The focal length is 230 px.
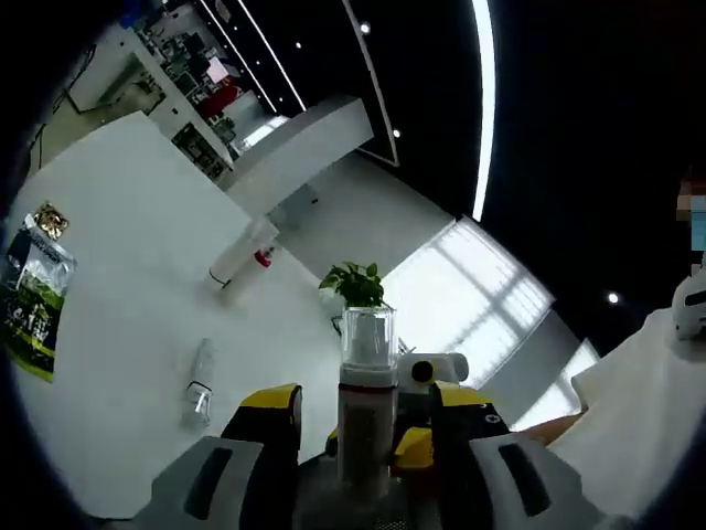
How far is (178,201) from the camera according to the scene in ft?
1.51

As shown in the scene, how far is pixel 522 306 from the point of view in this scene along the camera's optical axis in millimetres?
2366

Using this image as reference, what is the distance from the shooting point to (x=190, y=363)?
0.23m

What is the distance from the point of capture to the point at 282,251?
1.38 meters

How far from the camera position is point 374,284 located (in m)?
1.31

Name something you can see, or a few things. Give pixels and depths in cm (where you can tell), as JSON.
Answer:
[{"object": "white tube", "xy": [243, 257], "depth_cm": 39.7}, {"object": "table", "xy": [134, 277]}]

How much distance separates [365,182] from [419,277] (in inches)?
71.34

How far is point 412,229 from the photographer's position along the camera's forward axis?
304.8 centimetres

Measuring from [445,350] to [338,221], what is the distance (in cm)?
227.1

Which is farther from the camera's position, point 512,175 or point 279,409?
point 512,175

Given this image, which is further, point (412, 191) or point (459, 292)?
point (412, 191)

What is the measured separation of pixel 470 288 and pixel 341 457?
111.27 inches

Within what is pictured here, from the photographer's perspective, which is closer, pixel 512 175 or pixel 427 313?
pixel 512 175

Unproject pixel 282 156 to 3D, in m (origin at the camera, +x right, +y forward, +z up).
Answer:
(-0.996, 2.468, 1.515)

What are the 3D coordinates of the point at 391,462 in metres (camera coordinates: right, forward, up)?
(0.014, 0.090, -0.091)

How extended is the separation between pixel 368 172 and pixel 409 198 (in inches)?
35.42

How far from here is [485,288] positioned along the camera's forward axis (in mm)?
2559

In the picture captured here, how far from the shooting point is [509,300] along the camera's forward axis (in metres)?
2.43
